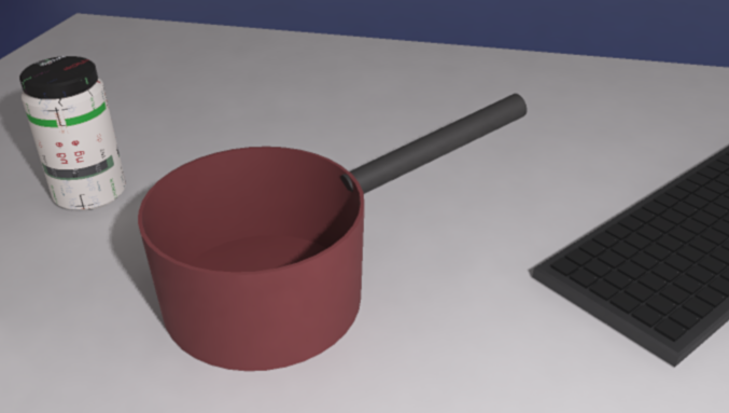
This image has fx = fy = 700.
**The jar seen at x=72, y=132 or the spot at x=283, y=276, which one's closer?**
the spot at x=283, y=276

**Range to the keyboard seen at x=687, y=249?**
23.9 inches

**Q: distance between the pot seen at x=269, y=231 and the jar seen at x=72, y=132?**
7.9 inches

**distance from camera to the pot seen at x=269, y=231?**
25.1 inches

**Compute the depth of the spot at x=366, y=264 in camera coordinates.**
24.2 inches

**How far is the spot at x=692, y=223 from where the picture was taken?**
25.1 inches

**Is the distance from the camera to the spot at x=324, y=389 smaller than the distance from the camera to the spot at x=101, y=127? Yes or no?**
yes

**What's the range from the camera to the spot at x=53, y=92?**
23.8 inches

